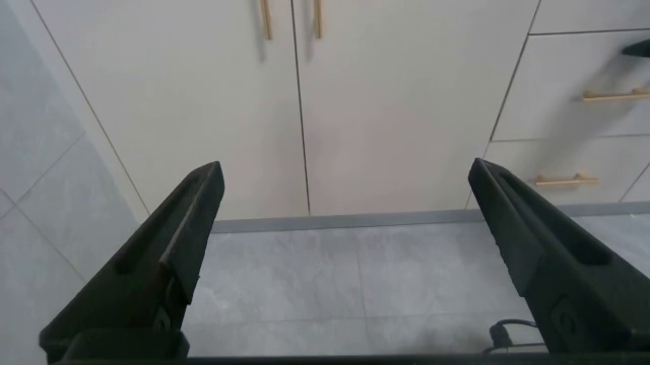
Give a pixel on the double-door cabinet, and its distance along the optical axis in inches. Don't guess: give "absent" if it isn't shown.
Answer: (407, 101), 25.3 inches
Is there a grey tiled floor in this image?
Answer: Yes.
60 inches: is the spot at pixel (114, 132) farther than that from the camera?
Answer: No.
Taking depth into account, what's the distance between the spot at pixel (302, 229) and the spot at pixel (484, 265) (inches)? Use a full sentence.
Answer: Measured point to point, the spot at pixel (302, 229) and the spot at pixel (484, 265) are 20.5 inches apart.
